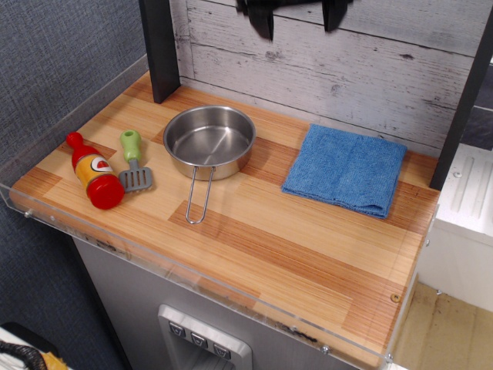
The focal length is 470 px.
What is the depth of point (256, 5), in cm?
37.9
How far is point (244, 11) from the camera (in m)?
0.392
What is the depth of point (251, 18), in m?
0.385
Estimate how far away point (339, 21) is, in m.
0.399
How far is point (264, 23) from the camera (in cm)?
39.4
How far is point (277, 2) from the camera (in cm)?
38.1
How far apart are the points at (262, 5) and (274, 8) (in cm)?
1.2
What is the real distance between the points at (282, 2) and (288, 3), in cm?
0.5
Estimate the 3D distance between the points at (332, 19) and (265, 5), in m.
0.059
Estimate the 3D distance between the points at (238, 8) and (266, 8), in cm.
2.4
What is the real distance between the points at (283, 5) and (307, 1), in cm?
2.0
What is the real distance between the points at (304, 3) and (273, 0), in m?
0.026
